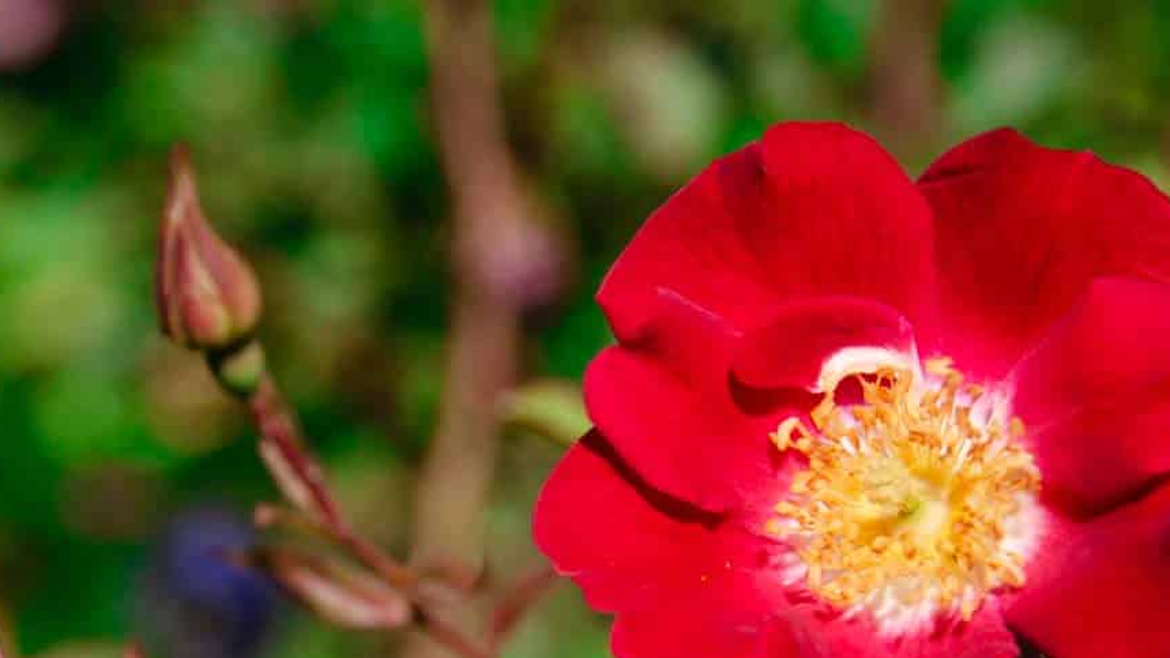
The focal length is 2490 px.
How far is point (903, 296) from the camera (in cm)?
24.8
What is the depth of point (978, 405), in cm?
25.9
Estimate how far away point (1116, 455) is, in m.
0.23
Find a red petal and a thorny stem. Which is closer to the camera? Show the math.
Red petal: at (781, 232), depth ≈ 24.2 cm
Thorny stem: at (440, 632), depth ≈ 27.3 cm
Comparison: 24.2 < 27.3
Closer to the camera: red petal
